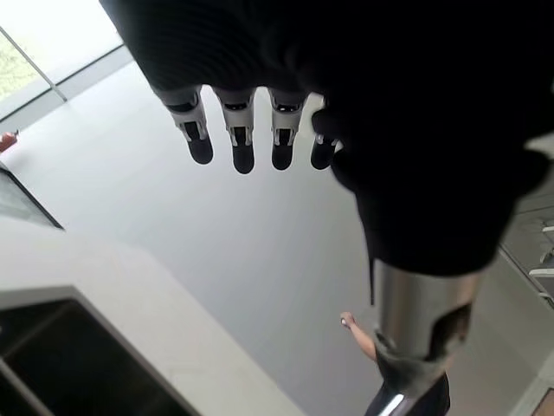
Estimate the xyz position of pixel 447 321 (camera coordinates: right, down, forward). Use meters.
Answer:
(0.053, 0.032, 0.085)

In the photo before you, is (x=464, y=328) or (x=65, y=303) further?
(x=65, y=303)

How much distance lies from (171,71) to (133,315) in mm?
473

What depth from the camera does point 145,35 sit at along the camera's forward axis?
7.0 cm

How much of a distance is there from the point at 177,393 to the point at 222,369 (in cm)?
25.4

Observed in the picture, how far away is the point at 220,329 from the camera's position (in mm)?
909

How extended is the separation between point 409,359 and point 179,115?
0.136 m

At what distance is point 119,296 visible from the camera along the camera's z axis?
0.459 metres

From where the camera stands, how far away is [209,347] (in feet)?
2.185

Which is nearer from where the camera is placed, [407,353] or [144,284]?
[407,353]

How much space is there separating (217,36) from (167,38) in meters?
0.014

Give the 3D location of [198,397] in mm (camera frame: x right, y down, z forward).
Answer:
(-130, 277, 422)

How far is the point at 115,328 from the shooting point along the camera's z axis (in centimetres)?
37.7

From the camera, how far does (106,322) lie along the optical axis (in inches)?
14.66

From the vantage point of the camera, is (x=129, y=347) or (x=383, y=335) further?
(x=129, y=347)

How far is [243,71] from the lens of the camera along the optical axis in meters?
0.078

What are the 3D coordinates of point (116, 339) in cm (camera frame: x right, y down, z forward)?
(-22.8, 16.3, 37.2)

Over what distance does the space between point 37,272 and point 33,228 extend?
0.113 meters

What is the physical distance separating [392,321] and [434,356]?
46 millimetres

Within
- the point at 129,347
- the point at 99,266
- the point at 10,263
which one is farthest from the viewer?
the point at 99,266

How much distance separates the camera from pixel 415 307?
2.29 inches

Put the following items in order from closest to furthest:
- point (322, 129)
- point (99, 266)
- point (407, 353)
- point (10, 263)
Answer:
point (322, 129)
point (407, 353)
point (10, 263)
point (99, 266)

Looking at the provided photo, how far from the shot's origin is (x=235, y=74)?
0.080 metres
